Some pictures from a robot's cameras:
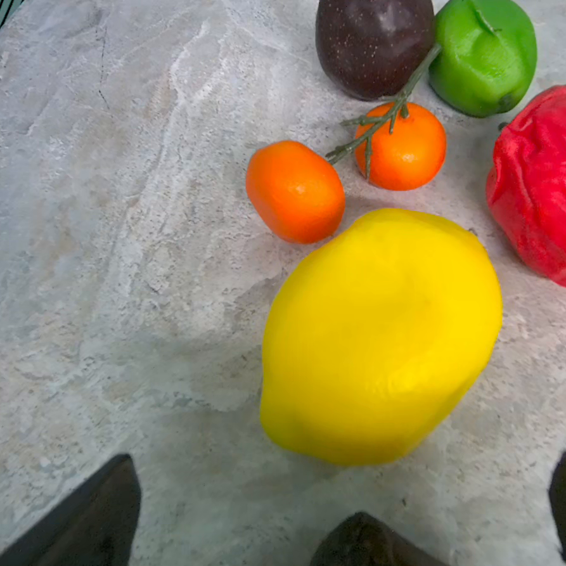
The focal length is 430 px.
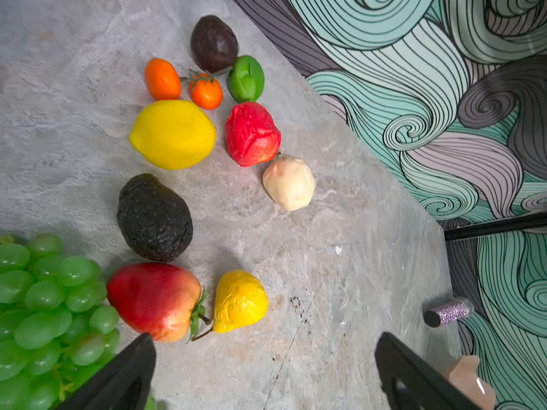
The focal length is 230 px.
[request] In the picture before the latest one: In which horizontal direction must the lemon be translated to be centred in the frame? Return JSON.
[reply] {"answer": "left"}
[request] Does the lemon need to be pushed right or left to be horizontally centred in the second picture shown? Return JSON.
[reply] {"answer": "right"}
